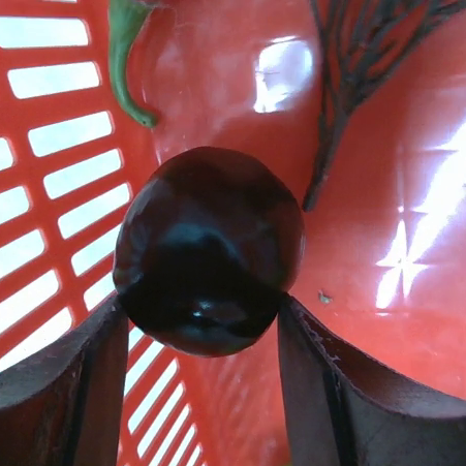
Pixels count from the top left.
If columns are counted from the image's left edge, is the dark branching sprig @ (374,25)'s column number minus the dark maroon round fruit @ (210,240)'s positive or negative?
positive

If this photo were rotated 90 degrees counterclockwise, would the dark maroon round fruit @ (210,240) be above or below the red chilli pepper @ (122,11)?
above

A point one quarter of the way from the dark branching sprig @ (374,25) toward the red chilli pepper @ (122,11) lies on which side of the dark branching sprig @ (374,25), left or right?
left

